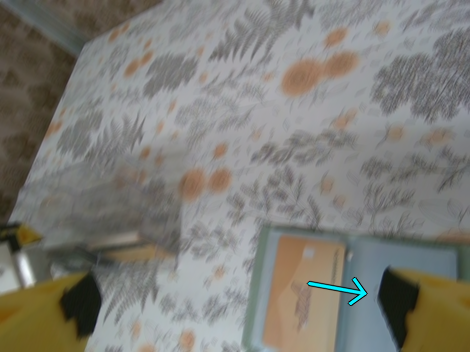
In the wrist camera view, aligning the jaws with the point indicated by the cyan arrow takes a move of 8.8 cm right and 8.7 cm down.
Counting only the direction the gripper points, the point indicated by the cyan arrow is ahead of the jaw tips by 7.5 cm.
